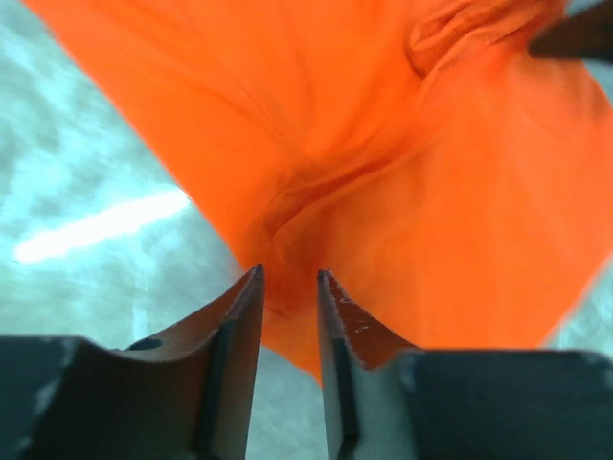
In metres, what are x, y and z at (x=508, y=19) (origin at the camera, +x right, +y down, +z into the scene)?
(0.120, -0.126, 0.220)

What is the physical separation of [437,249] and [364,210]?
55 millimetres

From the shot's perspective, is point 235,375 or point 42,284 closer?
point 235,375

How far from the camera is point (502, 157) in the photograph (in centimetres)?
23.1

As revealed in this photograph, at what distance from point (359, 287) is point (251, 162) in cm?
9.7

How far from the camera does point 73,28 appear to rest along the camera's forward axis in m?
0.187

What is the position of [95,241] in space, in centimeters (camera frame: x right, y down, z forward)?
(-11.4, 0.5, 20.2)

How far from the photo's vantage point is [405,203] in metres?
0.225

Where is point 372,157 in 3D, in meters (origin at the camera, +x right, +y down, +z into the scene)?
(0.039, -0.043, 0.217)

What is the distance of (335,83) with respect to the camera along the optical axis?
0.217 meters

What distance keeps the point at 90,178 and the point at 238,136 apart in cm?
8.2

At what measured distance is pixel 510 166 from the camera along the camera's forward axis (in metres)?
0.233

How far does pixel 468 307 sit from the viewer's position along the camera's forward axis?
0.242m

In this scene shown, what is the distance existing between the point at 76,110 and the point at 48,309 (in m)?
0.107

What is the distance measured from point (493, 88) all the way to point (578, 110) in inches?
2.47

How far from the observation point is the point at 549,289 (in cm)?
25.4

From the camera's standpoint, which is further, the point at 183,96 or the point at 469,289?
the point at 469,289

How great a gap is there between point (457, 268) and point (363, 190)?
81 mm

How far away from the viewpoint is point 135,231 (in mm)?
206

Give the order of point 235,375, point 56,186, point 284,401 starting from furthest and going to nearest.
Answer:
point 284,401
point 56,186
point 235,375

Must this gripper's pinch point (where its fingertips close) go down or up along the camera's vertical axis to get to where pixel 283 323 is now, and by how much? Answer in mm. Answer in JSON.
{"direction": "down", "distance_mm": 36}

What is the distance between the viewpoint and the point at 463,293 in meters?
0.240

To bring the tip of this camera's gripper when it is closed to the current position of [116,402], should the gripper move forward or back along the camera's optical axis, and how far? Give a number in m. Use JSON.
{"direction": "back", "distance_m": 0.108}

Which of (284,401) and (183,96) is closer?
(183,96)

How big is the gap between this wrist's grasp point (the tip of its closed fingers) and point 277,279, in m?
0.067

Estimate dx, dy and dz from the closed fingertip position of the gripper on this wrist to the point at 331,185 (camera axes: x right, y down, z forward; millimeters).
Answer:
(21, -44, 64)

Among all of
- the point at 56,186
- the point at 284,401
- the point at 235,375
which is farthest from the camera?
the point at 284,401
